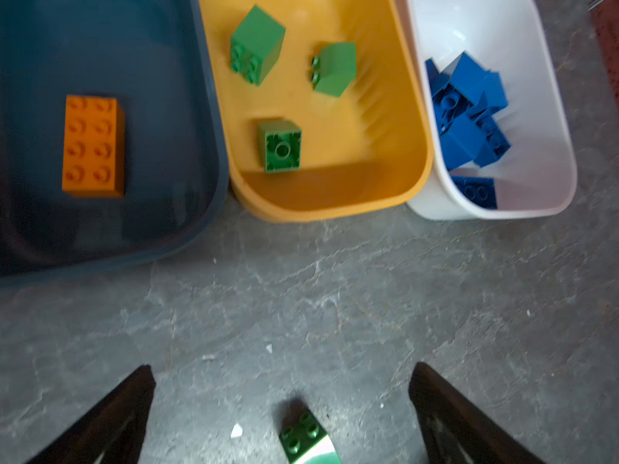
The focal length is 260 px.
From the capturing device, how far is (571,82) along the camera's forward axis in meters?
0.42

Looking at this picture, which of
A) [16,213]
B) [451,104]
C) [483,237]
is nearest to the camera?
[16,213]

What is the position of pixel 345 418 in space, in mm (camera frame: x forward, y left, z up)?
(226, -29, -147)

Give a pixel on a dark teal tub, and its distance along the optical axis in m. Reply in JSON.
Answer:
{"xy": [162, 217], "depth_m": 0.192}

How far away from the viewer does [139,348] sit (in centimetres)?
17.8

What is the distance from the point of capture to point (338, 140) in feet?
0.86

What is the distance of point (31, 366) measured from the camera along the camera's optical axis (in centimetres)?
15.4

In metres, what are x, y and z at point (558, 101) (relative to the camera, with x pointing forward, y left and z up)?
(0.281, -0.241, 0.120)

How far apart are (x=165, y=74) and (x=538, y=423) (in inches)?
18.91

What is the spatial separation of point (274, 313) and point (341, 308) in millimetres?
61

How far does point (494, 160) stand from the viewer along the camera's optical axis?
299 millimetres

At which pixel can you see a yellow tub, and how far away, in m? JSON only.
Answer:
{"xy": [335, 188], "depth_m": 0.251}

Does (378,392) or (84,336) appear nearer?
(84,336)

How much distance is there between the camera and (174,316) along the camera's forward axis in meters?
0.19

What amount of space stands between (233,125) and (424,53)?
0.25m

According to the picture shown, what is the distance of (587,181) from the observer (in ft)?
1.29

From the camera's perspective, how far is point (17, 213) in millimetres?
159

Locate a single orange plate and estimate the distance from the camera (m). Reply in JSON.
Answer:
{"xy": [92, 146], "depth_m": 0.165}

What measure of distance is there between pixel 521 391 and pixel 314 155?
1.026 feet

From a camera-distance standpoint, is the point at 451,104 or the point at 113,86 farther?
the point at 451,104
